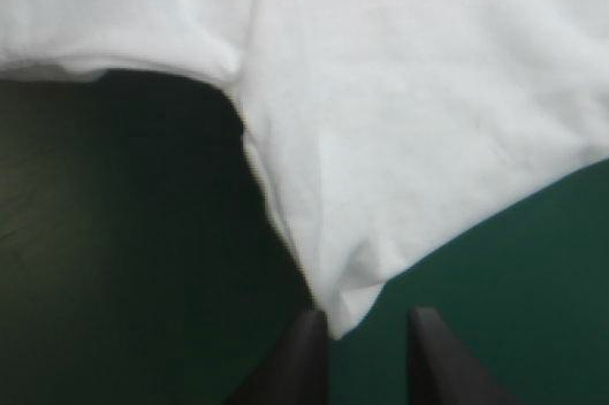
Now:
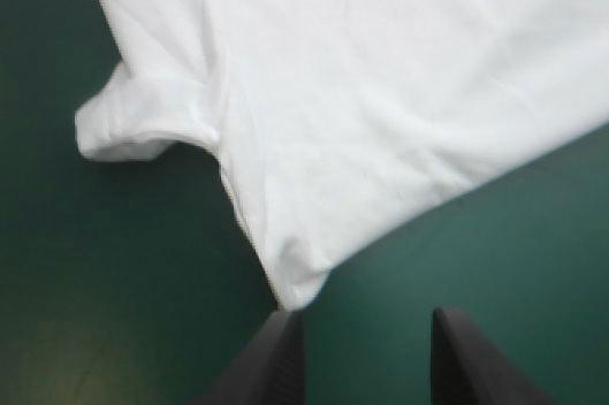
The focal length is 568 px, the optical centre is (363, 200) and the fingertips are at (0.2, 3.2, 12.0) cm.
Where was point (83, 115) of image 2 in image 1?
out of view
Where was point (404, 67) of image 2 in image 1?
out of view
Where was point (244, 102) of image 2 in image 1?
out of view
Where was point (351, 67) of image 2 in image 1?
out of view
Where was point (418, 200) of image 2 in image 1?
[554, 171]
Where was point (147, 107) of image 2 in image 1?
out of view
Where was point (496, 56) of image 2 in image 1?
out of view
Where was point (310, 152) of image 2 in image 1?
[390, 79]
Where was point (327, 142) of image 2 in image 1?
[421, 60]
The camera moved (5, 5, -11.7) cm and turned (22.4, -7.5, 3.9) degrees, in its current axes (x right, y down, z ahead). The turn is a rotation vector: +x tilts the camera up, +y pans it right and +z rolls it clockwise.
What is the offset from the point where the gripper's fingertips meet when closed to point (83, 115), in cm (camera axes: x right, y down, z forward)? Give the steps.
Match in image 1: out of view, so can't triangulate
Depth by eye ≈ 25.8 cm
Right of the camera = (x - centre x) · depth / focal length = (83 - 363) · 25.8 / 568 = -12.7 cm
Down from the camera = (y - centre y) · depth / focal length = (115 - 200) · 25.8 / 568 = -3.9 cm
From the fingertips = (right, down, depth) - fingertips = (-12.7, -3.9, 25.8) - (0.2, 3.2, 12.0) = (-12.9, -7.1, 13.8) cm
Between the fingers? no
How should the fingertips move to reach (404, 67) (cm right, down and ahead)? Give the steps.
Match in image 1: out of view, so can't triangulate
Depth by eye ≈ 27.5 cm
Right of the camera = (x - centre x) · depth / focal length = (404 - 363) · 27.5 / 568 = 2.0 cm
Down from the camera = (y - centre y) · depth / focal length = (67 - 200) · 27.5 / 568 = -6.4 cm
From the fingertips = (right, down, depth) - fingertips = (2.0, -6.4, 27.5) - (0.2, 3.2, 12.0) = (1.8, -9.6, 15.5) cm
Between the fingers? no
